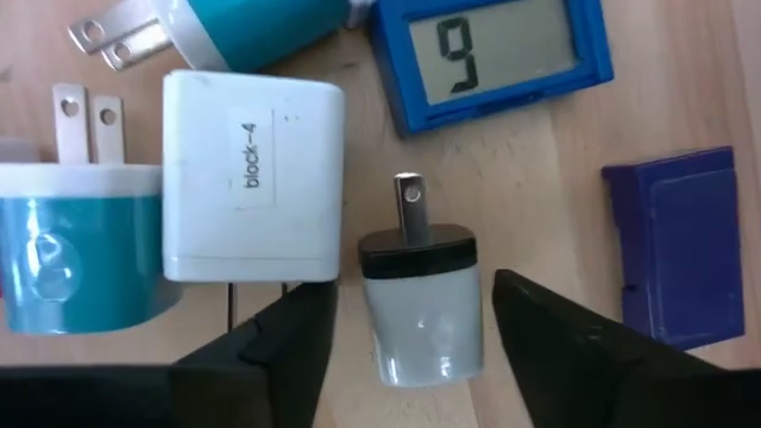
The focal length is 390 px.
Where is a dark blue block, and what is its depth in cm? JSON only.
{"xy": [684, 243], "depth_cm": 11.9}
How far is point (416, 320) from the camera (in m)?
0.087
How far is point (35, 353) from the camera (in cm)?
9.8
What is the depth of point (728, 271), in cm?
12.1
